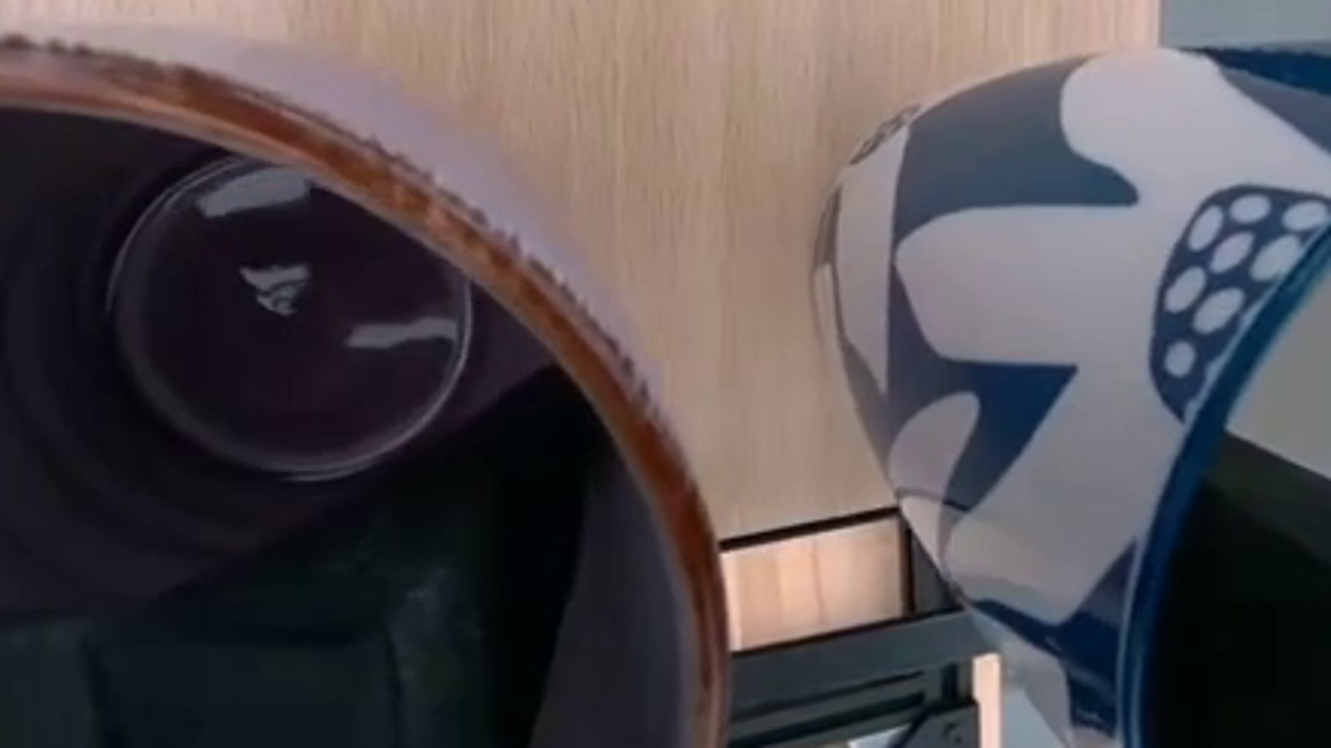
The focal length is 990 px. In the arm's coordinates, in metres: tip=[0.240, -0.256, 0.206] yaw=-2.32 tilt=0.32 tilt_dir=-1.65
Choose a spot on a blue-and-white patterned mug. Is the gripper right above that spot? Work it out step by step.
Blue-and-white patterned mug: at (1107, 332)
Going straight down, the gripper lands at: (704, 282)
Offset right in the picture: about 0.013 m
Offset up in the picture: about 0.014 m, ignoring height (the point only appears below the landing spot because of the viewpoint)
Picture right, in the arm's axes = (cos(yaw), sin(yaw)) = (cos(-2.32), sin(-2.32)) = (-0.681, -0.732)
Picture up, in the arm's axes = (-sin(yaw), cos(yaw)) = (0.732, -0.681)
Move = offset right * picture right + offset up * picture up = 0.013 * (-0.681, -0.732) + 0.014 * (0.732, -0.681) = (0.001, -0.019) m
New position = tip + move = (0.240, -0.256) + (0.001, -0.019) = (0.241, -0.275) m
Distance to move = sqrt(0.001^2 + (-0.019)^2) = 0.019 m
Lined up (within 0.02 m)? 0.019 < 0.02, so yes
